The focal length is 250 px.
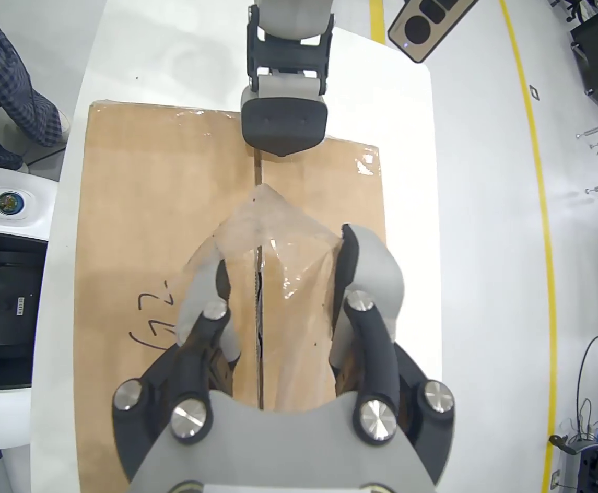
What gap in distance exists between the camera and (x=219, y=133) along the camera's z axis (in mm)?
188

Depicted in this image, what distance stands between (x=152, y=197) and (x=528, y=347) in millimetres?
2163

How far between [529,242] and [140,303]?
2231 mm

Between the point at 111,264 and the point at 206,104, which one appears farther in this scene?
the point at 206,104

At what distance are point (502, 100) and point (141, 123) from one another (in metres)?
2.438

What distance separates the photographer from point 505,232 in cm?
156.8

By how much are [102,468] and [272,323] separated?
14.3 centimetres

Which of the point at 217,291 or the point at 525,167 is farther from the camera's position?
the point at 525,167

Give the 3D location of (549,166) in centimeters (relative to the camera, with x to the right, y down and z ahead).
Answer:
(197.2, -62.7, 188.3)

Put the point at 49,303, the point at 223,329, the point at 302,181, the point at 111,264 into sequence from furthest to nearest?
1. the point at 49,303
2. the point at 302,181
3. the point at 111,264
4. the point at 223,329

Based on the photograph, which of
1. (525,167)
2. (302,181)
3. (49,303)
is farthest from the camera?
(525,167)

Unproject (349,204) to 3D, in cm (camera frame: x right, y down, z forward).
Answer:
(4.1, -3.6, 22.2)

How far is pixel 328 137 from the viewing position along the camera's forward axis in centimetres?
22.3

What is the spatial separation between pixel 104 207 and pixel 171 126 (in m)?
0.075

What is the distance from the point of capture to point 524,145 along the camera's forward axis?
1781mm

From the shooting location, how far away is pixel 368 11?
135.3cm

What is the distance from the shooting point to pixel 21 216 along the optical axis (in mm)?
452

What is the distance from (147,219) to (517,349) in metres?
2.049

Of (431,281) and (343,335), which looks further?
(431,281)

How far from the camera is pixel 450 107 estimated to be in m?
1.519

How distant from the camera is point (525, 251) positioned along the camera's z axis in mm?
1624

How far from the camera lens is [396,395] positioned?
63 millimetres

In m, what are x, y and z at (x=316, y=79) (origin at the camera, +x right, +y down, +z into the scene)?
(0.010, -0.105, 0.154)
